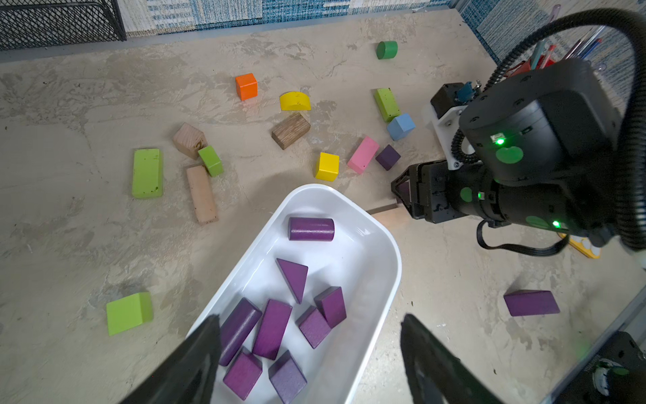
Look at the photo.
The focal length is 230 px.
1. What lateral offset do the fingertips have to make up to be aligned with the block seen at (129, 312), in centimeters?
18.5 cm to the left
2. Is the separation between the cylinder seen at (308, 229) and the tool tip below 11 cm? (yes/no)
no
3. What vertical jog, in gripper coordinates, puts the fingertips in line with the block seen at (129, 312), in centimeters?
11.3 cm down
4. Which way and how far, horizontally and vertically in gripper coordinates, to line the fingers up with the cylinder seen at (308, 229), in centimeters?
0.5 cm to the left, then 8.0 cm down
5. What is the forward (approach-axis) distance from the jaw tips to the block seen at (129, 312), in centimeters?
9.2 cm
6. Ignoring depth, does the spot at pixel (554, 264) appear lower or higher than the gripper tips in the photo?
higher
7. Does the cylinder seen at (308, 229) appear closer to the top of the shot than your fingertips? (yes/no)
yes
